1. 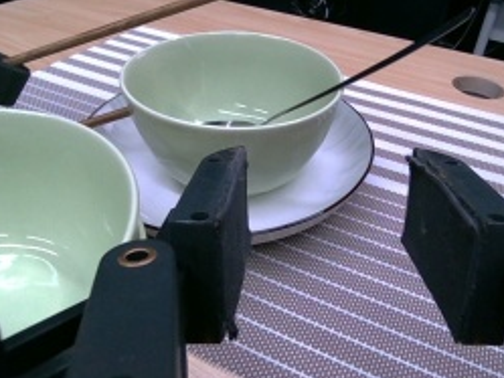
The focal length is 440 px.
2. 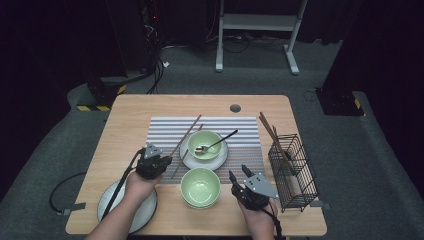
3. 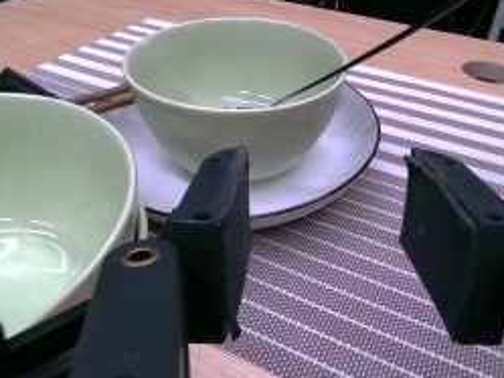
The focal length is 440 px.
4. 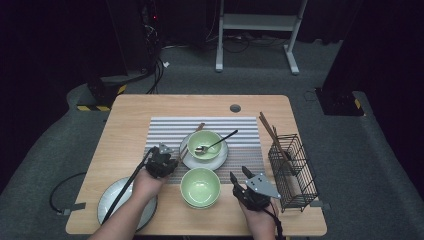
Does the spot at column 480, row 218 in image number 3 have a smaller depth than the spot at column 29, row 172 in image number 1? yes
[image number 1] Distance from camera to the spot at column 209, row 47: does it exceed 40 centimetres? no
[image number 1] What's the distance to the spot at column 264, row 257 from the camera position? 24 centimetres
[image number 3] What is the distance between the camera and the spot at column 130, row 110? 33 centimetres
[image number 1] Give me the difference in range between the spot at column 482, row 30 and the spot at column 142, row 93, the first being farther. 132 centimetres
